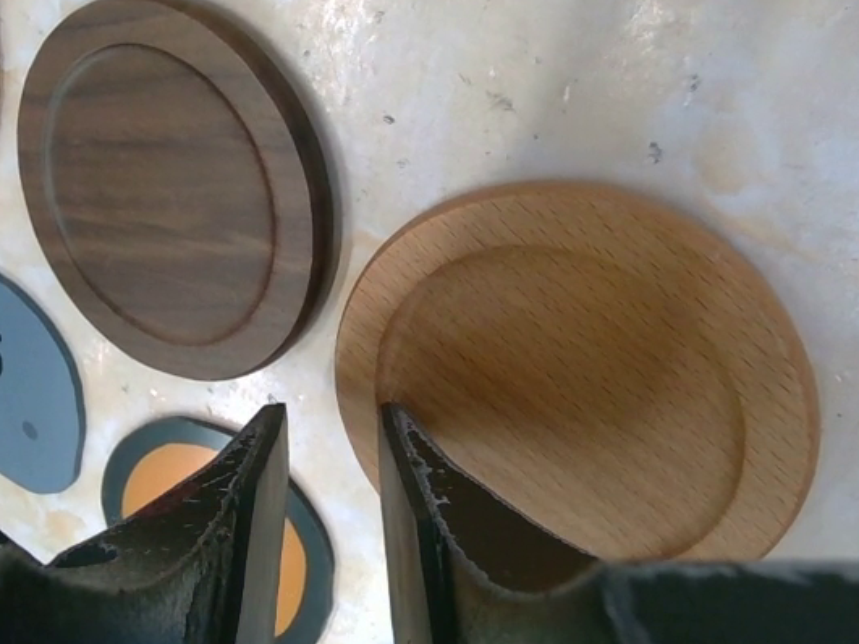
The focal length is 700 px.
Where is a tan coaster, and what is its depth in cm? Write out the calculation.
Pixel: (568, 327)
Endpoints: (352, 292), (817, 439)
Size in pixels = sqrt((817 - 352)**2 + (439 - 292)**2) = 488 px
Physical size ~ 8.6 cm
Distance = focal length * physical size / size in pixels = 700 * 8.6 / 488 = 12.3 cm
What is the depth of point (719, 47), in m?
0.104
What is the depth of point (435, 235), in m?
0.133
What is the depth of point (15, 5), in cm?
16.7
